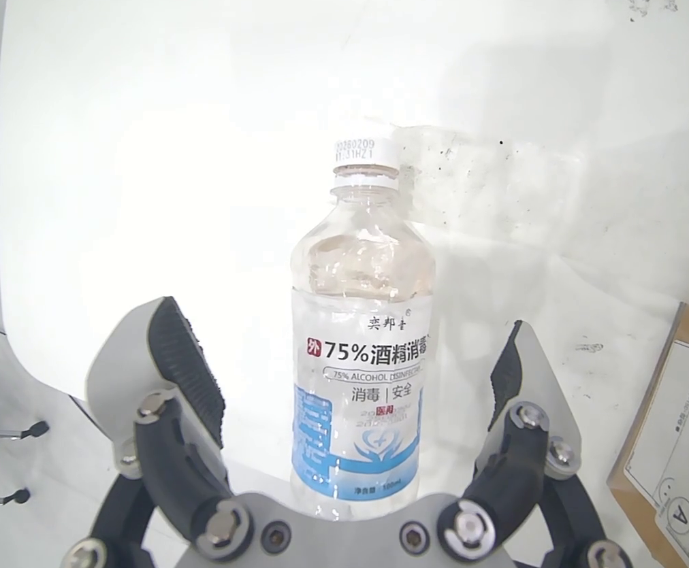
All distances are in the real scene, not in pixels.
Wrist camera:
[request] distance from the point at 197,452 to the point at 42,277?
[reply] 26.9 centimetres
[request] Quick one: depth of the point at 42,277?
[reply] 25.0 centimetres
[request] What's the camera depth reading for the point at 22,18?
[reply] 22.1 centimetres
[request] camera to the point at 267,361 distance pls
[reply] 21.0 centimetres
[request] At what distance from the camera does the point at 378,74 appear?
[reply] 17.0 centimetres
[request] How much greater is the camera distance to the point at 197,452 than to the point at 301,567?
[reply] 3.2 centimetres
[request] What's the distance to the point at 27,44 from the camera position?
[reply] 22.3 centimetres
